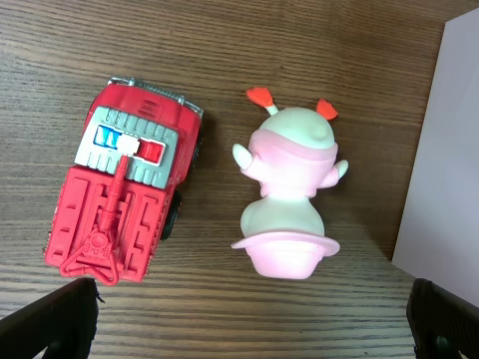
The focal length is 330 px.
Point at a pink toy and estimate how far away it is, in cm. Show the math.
Location: (286, 160)
Edges: (277, 276), (295, 108)
Span in pixels = √((295 − 277)² + (276 − 108)²) = 169 px
Actual span ≈ 9.9 cm
Distance from the camera = focal length × actual span ÷ span in pixels = 330 × 9.9 ÷ 169 = 19.3 cm
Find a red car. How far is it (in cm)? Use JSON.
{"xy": [120, 198], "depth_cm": 14.7}
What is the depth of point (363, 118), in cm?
23.9
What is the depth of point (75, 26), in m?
0.194
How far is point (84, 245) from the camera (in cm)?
14.0
